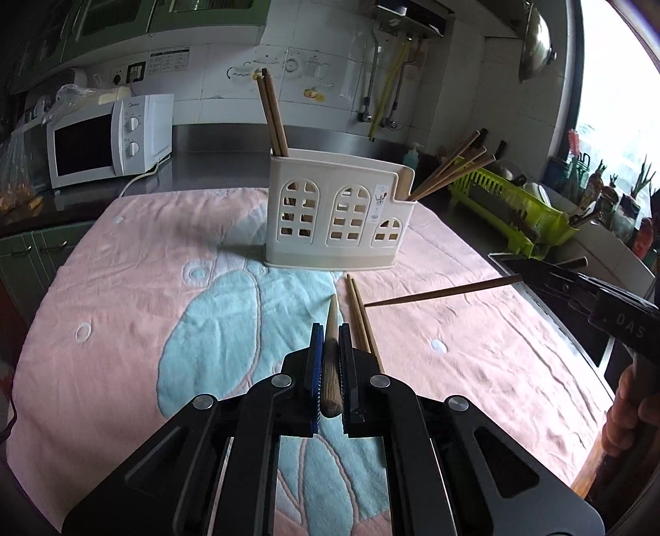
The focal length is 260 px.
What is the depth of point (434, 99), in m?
0.922
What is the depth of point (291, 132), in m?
0.973
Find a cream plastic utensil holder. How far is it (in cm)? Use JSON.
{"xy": [338, 212], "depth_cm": 30.0}
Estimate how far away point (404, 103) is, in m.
1.017
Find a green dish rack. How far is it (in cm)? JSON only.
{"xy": [546, 220], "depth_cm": 55.1}
